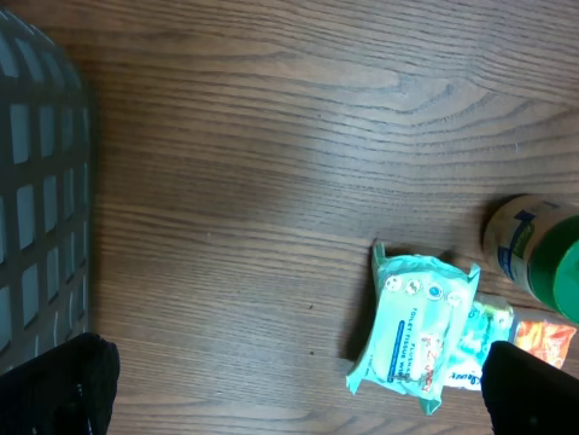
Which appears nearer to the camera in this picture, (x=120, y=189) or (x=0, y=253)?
(x=0, y=253)

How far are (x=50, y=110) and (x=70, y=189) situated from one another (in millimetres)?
50

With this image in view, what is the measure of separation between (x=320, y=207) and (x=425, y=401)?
0.171 meters

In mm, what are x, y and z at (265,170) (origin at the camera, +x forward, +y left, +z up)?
(285, 17, 34)

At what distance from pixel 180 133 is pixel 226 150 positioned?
34 millimetres

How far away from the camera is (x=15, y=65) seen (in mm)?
159

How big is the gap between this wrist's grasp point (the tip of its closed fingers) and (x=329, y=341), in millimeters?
240

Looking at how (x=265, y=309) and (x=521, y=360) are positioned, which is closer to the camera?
(x=521, y=360)

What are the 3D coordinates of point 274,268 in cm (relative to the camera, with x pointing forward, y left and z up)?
(30.5, 1.2, -4.0)

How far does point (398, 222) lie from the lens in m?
0.299

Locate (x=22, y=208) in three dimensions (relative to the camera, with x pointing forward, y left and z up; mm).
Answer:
(165, 112, 4)

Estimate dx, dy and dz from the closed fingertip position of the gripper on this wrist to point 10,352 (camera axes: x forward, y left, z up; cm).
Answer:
(6.7, 11.6, -2.2)

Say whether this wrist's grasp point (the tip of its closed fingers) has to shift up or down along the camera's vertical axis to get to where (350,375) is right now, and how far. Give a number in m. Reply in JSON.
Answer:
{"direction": "down", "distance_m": 0.089}

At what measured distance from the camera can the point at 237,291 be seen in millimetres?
309

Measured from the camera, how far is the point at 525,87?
0.906 ft

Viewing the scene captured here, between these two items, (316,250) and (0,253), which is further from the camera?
(316,250)

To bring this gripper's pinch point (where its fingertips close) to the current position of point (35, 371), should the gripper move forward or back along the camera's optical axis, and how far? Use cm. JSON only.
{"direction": "back", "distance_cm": 2.3}

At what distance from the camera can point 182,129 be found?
0.276 m

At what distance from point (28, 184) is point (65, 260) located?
2.57 inches

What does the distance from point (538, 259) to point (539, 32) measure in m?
0.159

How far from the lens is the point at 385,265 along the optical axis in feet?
0.931

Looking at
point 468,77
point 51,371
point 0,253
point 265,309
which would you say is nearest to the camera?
point 51,371

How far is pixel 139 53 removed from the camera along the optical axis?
26.2 centimetres

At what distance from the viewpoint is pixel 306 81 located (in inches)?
10.65

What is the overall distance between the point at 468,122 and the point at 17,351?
300 mm

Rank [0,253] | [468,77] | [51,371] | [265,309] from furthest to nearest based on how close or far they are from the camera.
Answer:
[265,309], [468,77], [0,253], [51,371]

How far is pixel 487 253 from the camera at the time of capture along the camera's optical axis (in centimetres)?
29.8
